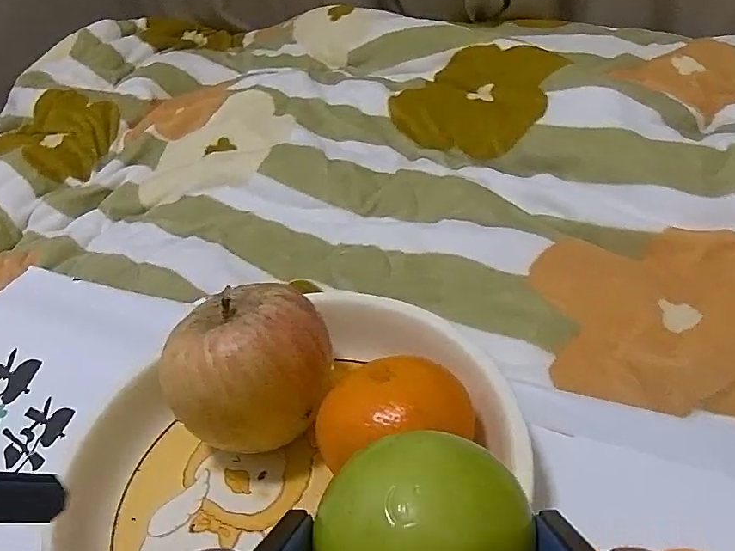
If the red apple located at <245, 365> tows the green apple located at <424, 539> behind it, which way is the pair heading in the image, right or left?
left
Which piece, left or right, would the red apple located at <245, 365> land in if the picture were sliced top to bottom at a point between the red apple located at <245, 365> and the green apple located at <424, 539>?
left
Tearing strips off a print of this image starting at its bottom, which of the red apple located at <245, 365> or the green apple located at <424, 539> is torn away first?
the green apple
